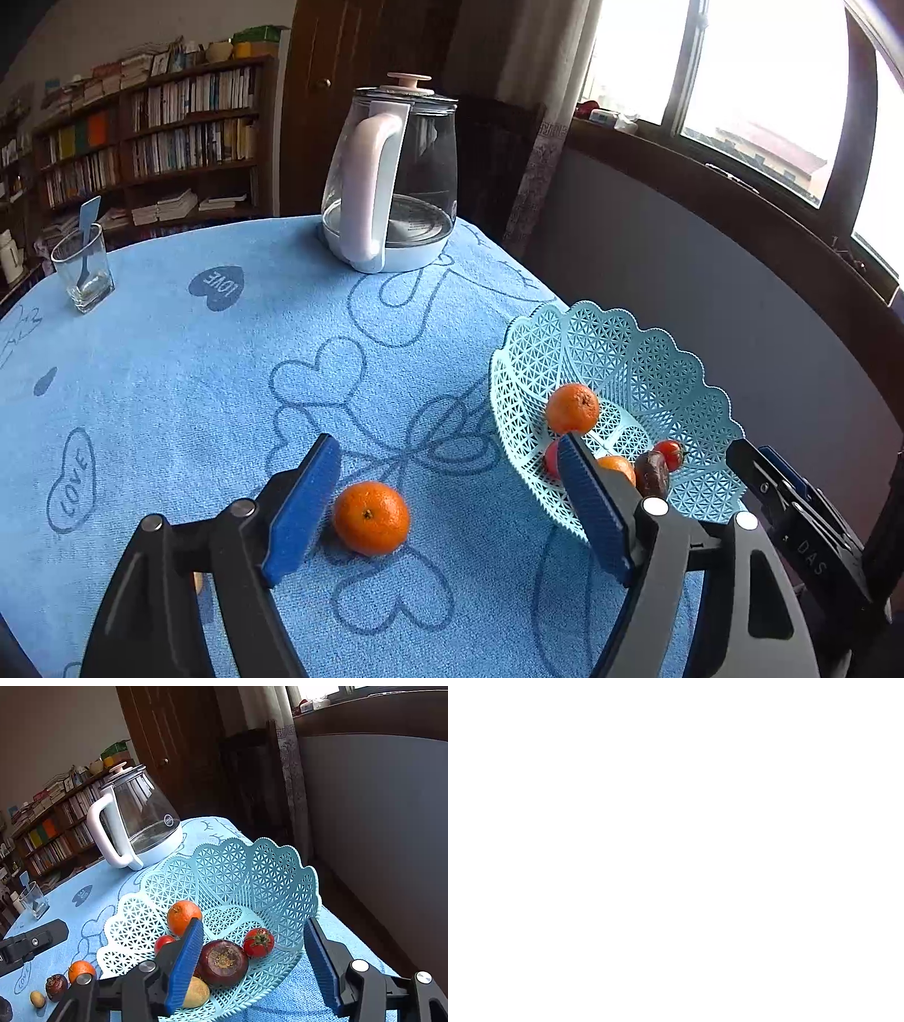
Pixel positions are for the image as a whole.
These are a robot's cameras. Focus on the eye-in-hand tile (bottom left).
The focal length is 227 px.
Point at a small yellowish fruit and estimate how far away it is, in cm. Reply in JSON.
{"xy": [195, 992], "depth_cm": 14.0}
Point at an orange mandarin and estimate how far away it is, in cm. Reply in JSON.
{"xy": [183, 916], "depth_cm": 21.3}
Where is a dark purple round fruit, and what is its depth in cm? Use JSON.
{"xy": [223, 963], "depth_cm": 16.3}
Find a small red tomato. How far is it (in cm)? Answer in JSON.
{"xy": [259, 942], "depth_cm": 17.3}
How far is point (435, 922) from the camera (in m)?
0.47
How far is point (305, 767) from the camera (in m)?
1.01
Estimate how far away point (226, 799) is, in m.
1.96
